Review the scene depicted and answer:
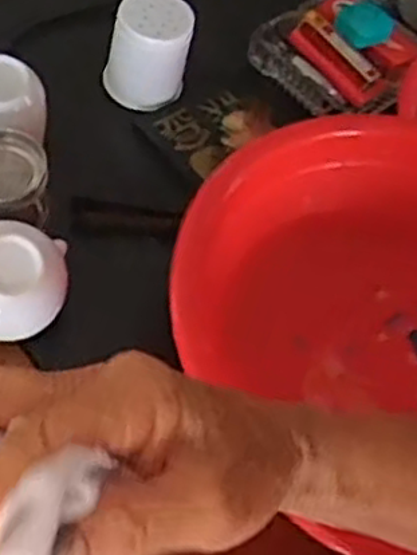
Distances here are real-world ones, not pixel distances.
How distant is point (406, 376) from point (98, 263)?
224mm

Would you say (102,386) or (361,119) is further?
(361,119)

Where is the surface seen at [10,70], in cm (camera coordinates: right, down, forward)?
(-14.5, -15.1, 61.1)

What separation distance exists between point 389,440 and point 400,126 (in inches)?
12.88

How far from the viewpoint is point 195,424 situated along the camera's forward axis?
282 millimetres

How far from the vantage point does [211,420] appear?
28.5 centimetres

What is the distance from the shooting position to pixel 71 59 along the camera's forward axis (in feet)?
2.34

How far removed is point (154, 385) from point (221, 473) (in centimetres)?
3.2

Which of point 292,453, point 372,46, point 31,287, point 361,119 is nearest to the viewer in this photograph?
point 292,453

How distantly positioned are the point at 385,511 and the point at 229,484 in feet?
0.31

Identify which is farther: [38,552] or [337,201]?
[337,201]

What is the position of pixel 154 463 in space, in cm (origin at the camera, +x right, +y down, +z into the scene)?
(-1.7, 5.7, 28.1)

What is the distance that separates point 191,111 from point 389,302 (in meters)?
0.22

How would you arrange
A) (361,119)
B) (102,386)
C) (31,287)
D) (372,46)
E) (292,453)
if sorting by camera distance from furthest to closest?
(372,46) > (361,119) > (31,287) > (292,453) > (102,386)

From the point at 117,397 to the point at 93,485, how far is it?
26 mm

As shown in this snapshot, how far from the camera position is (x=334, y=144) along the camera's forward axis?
61.5 cm

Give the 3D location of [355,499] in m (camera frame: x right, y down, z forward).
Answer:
(0.052, 0.078, 0.338)

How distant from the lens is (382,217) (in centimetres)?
63.6

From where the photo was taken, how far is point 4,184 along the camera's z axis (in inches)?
23.19

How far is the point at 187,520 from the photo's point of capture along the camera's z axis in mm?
267

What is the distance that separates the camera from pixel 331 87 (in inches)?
28.41

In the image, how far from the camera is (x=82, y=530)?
255 millimetres

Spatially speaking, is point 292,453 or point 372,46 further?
point 372,46
